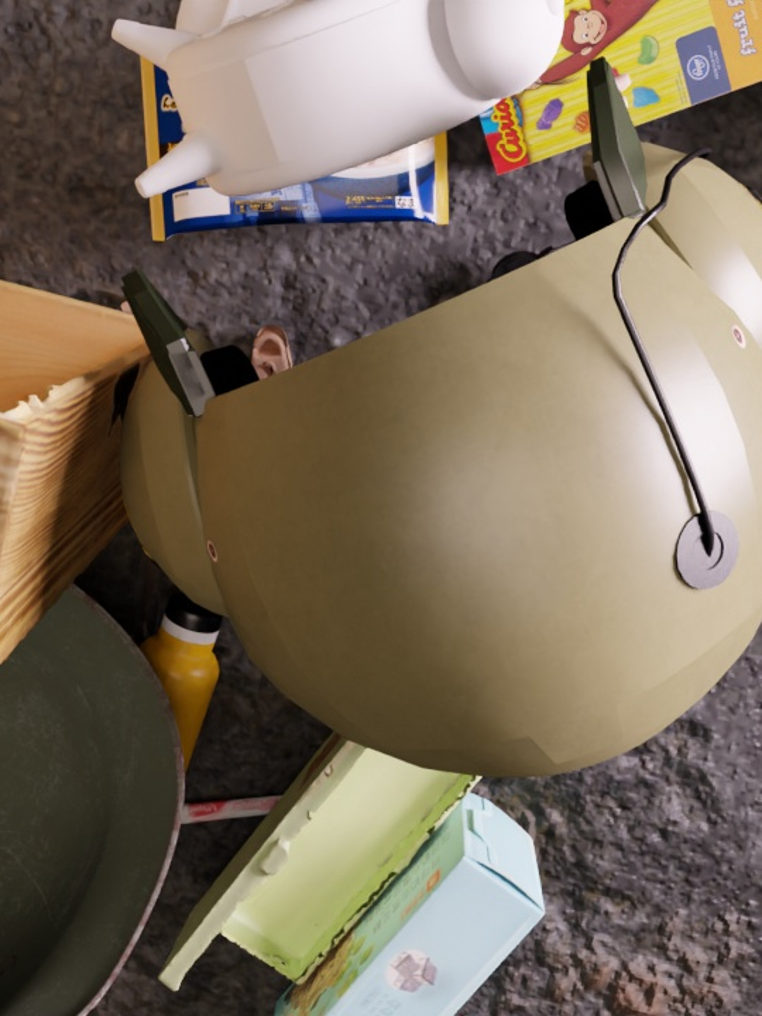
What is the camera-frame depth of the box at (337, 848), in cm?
63.1
